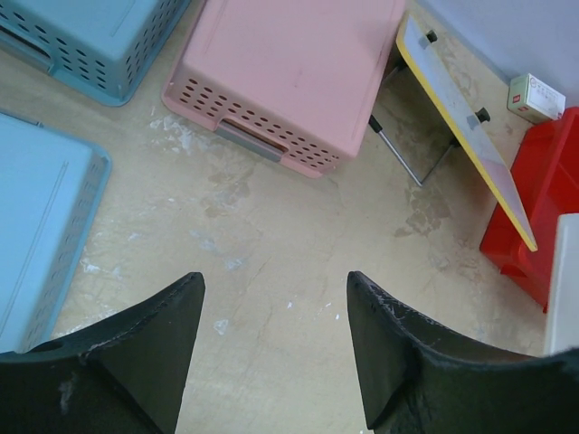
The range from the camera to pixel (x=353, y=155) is 36.7 cm.
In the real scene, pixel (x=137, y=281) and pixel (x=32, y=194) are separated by 13.6 cm, point to point.
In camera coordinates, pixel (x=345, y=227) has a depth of 46.0 cm.
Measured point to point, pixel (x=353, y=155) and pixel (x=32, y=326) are 31.6 cm apart.
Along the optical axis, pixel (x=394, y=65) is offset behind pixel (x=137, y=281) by 14.5 cm.
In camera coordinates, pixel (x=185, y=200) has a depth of 37.3 cm.
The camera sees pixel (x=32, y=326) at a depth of 26.1 cm.
